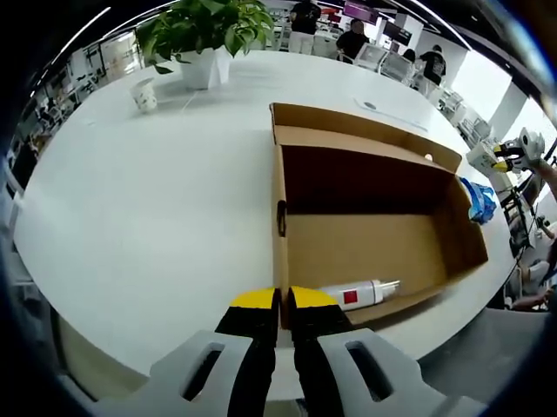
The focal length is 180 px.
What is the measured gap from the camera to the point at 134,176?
0.23 metres

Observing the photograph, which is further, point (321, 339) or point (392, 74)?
point (392, 74)

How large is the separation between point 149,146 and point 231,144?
177 mm

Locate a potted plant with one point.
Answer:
(204, 35)

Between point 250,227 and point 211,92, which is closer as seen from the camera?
point 250,227

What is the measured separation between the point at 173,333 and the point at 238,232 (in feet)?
0.49

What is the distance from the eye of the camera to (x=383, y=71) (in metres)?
2.00

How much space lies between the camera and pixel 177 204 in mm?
220

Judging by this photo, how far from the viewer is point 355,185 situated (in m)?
0.21

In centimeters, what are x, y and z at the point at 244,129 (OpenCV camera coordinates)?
(-7.5, -14.0, 31.0)

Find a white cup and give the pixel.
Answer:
[145,93]

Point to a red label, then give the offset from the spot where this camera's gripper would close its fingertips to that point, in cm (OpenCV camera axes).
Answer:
(351, 296), offset (6.8, 3.9, 3.5)

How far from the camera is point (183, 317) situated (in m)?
0.15

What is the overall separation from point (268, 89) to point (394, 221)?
430 millimetres

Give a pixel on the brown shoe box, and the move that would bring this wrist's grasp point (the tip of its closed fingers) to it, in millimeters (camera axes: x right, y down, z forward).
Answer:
[365, 248], offset (106, 2, 91)

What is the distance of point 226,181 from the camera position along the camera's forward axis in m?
0.25

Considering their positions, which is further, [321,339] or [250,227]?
[250,227]

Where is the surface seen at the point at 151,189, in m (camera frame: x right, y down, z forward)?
(-0.202, -0.026, 0.226)

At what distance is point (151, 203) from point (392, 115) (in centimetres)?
62.5

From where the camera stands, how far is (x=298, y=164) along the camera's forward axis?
182 millimetres

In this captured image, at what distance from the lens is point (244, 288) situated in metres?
0.18
